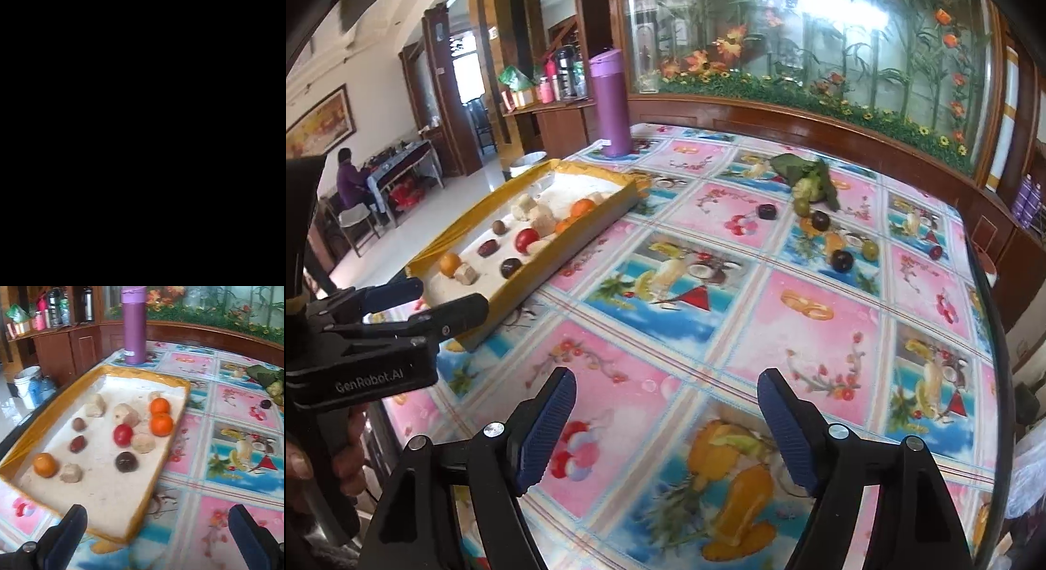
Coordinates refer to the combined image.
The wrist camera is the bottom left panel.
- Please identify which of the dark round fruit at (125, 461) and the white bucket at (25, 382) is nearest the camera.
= dark round fruit
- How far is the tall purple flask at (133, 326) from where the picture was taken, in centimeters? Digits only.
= 41.1
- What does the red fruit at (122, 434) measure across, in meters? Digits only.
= 0.027
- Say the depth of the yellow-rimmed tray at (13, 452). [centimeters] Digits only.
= 20.7
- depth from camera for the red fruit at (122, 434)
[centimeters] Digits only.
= 25.6
